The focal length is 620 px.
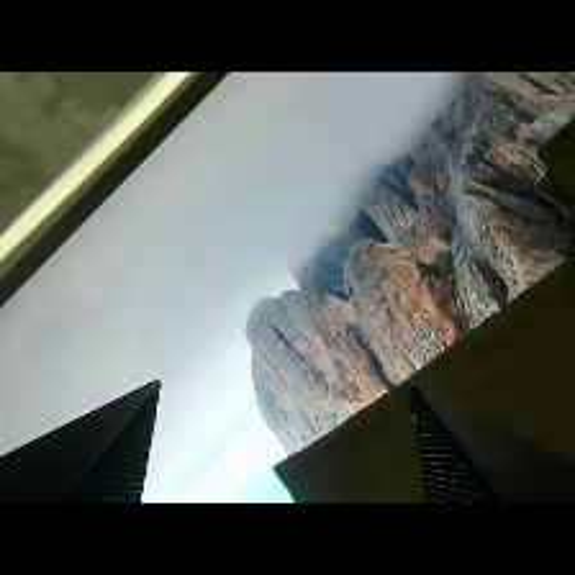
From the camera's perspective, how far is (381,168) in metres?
0.650

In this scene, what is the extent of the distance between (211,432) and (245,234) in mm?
226

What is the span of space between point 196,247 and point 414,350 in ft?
0.990

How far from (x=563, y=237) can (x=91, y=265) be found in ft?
1.880

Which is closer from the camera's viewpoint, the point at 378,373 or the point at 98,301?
the point at 378,373

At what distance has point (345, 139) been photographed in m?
0.685

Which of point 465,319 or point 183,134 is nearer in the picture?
point 465,319

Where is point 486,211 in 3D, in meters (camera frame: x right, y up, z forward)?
(0.202, 0.079, 0.571)

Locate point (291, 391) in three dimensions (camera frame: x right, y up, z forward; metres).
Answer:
(0.023, -0.093, 0.610)

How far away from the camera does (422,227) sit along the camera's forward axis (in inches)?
23.68

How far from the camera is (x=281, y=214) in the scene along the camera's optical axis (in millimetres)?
695

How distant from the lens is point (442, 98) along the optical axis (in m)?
0.639

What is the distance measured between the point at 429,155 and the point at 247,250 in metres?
0.221

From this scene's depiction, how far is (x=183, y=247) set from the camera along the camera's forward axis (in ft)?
2.458

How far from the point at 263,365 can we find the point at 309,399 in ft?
0.215

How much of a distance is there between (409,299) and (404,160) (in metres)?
0.155

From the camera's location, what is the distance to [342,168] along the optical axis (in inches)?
26.55

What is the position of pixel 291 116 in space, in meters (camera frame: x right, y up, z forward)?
(0.028, 0.216, 0.736)

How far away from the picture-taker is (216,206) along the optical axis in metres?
0.746

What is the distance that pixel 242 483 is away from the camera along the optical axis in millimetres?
599
